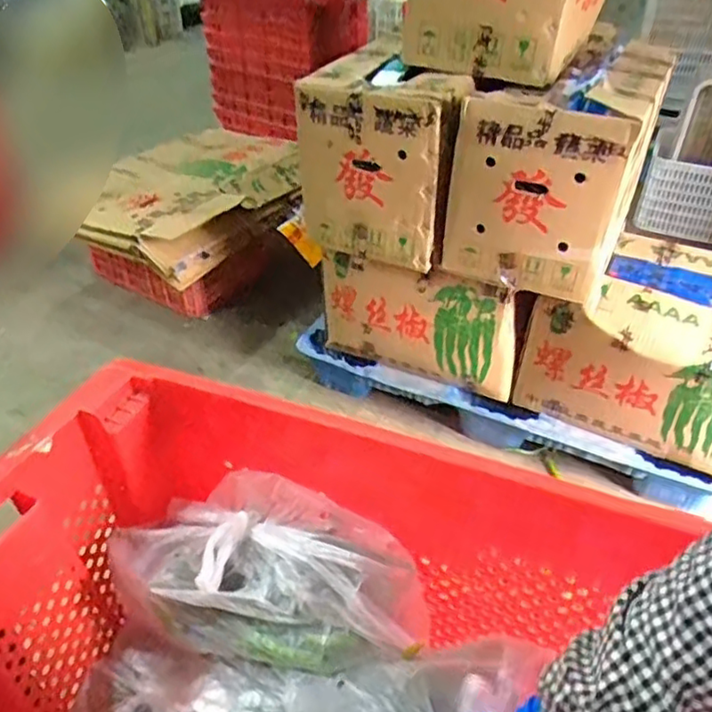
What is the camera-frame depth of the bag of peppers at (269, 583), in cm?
59.4
